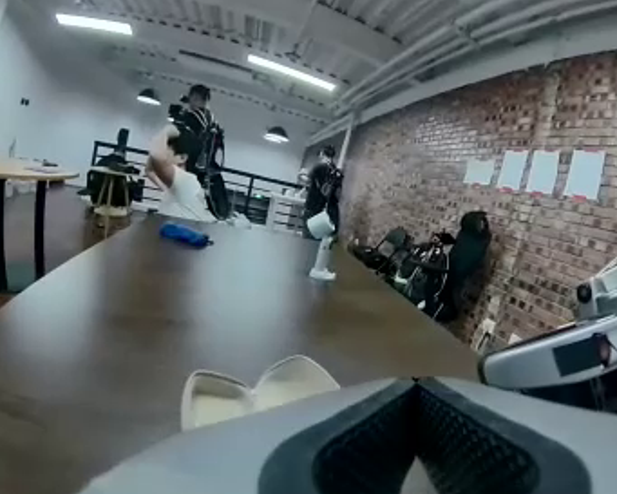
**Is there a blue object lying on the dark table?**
Yes, a blue object is lying on the dark table.

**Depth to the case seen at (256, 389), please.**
Approx. 0.31 m

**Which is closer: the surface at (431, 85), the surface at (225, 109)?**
The surface at (431, 85)

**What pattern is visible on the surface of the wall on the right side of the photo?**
A brick pattern

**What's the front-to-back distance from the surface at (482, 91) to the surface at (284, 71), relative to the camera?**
Approx. 1.56 m

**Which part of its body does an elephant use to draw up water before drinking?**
Its trunk

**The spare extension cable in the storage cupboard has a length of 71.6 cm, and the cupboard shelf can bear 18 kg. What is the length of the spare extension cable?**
71.6 cm

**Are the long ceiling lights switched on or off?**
The long ceiling lights are switched on.

